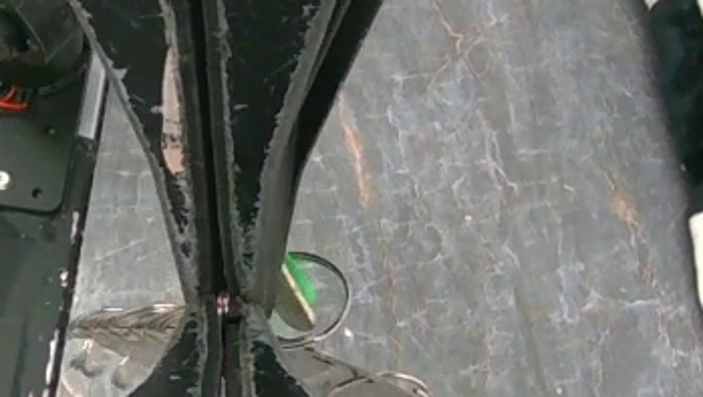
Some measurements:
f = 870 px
How far away does pixel (593,321) sit from the point where this was shot? It's about 21.7 in away.
From the camera's point of view, is pixel (41,375) more than 9 in away? Yes or no? Yes.
how far away is pixel (71,27) from pixel (198,273) 11.8 in
I need to know which is nearer the camera, pixel (158,134) or pixel (63,214). It looks like pixel (158,134) is nearer.
Which one's nearer, pixel (198,273) or pixel (71,27)? Pixel (198,273) sits closer.
So how far away from us is pixel (206,289) in this picture? 5.7 in, roughly.
I'd like to know the distance between pixel (158,134) and pixel (206,289). The distance is about 1.3 in.
